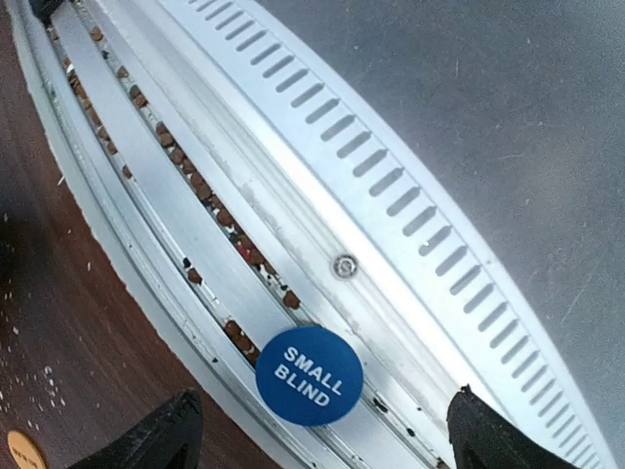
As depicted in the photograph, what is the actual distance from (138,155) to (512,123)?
18.8 centimetres

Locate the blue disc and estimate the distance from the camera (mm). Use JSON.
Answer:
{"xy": [310, 375], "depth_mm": 137}

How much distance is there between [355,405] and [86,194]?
0.594 feet

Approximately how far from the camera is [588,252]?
0.420 feet

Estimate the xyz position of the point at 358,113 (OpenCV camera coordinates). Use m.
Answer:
(0.016, -0.058, 0.138)

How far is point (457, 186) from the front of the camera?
0.441 ft

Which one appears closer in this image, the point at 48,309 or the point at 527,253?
the point at 527,253

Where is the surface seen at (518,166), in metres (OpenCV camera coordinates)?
(0.092, -0.036, 0.132)

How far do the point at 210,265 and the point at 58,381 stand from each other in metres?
0.144

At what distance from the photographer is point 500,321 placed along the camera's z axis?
5.20 inches

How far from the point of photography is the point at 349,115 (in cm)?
13.8

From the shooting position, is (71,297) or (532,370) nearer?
(532,370)

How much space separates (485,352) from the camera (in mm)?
132

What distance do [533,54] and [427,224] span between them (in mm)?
117

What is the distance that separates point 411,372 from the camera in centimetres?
13.6

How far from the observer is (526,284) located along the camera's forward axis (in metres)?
0.131

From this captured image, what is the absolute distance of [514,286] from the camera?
132mm
